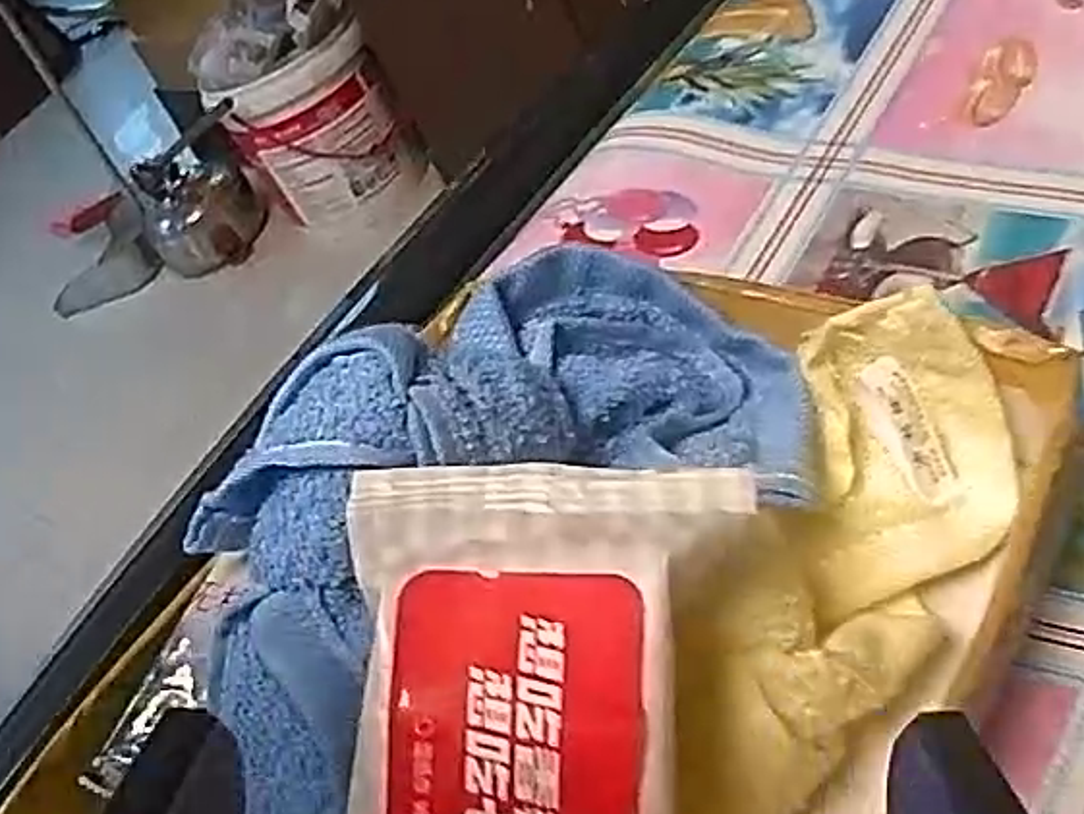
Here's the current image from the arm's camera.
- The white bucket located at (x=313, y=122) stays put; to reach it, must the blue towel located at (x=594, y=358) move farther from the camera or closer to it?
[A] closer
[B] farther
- B
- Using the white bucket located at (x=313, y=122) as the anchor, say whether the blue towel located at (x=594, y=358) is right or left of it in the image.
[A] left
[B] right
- B
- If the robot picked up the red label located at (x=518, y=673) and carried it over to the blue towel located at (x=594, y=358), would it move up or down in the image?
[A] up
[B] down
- A
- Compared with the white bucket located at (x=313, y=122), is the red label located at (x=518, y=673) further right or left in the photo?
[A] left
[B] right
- B
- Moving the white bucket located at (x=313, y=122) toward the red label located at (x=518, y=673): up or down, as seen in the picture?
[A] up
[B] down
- B
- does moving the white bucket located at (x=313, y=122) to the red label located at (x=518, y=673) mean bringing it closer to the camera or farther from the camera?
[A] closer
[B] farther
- A
